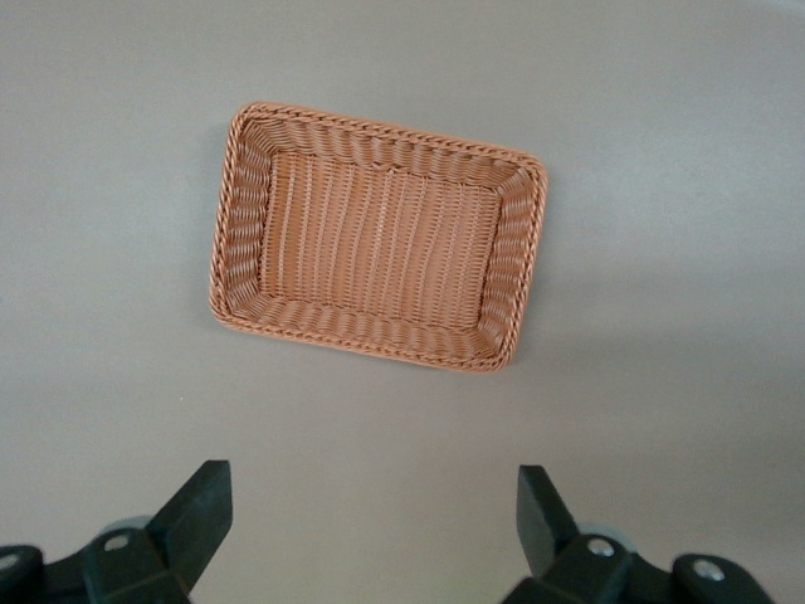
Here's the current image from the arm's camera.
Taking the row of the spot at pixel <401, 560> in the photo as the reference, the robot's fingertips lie above it.
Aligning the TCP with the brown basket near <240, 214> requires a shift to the left.
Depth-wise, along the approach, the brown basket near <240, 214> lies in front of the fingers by 39.0 cm.
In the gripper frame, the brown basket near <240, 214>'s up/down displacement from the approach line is 13.2 cm up.
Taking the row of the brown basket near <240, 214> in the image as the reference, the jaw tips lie below it.
